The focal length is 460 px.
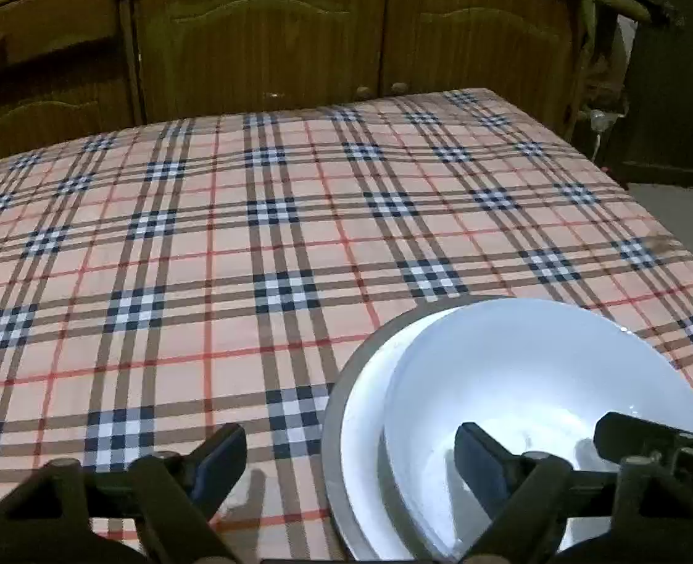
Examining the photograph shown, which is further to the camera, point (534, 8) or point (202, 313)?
point (534, 8)

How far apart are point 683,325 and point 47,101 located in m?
0.871

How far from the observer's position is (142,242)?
0.335m

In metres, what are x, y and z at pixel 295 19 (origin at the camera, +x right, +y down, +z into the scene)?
(-0.076, -0.396, 0.609)

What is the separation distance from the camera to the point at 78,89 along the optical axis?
60.1 cm

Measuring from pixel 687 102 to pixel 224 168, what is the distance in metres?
1.887

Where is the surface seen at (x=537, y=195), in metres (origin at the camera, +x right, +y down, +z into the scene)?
(0.187, -0.088, 0.421)

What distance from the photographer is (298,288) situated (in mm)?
301

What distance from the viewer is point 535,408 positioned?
0.596 ft

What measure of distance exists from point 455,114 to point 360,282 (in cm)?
38.6

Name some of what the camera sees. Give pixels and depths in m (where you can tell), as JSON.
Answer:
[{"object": "white bowl", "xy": [533, 393], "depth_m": 0.183}, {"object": "white plate", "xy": [363, 462]}, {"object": "plaid tablecloth", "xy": [231, 250], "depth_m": 0.331}, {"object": "grey metal plate", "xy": [335, 431]}]

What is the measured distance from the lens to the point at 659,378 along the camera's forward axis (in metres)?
0.159

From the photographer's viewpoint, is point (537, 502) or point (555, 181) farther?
point (555, 181)

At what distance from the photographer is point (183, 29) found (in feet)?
1.916

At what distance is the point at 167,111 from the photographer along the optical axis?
2.158ft

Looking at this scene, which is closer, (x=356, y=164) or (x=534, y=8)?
(x=356, y=164)

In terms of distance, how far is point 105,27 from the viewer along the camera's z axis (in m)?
0.533

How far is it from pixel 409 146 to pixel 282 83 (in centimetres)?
29.0
